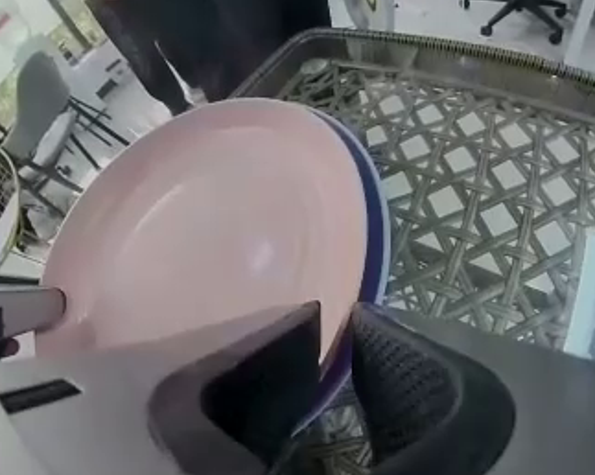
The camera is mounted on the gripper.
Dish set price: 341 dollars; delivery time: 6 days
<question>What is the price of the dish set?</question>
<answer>The dish set costs 341 dollars.</answer>
<question>Let me know the depth of the spot at (x=280, y=142). No need to be exact.</question>
<answer>181 mm</answer>
<question>For this image, determine the depth of the spot at (x=192, y=177). No need to be exact.</question>
<answer>217 mm</answer>
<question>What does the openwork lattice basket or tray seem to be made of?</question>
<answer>It seems to be made of woven strips, like wicker or rattan.</answer>
<question>Could you estimate how far the pink plate at (x=214, y=231) is from the camera? No need to be exact.</question>
<answer>199 mm</answer>
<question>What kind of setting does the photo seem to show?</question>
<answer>It seems to be an indoor room with chairs and a pale floor in the background.</answer>
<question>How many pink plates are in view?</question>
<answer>One pink plate</answer>
<question>Distance between the pink plate at (x=214, y=231) and the spot at (x=280, y=142) please
No need to be exact.</question>
<answer>78 mm</answer>
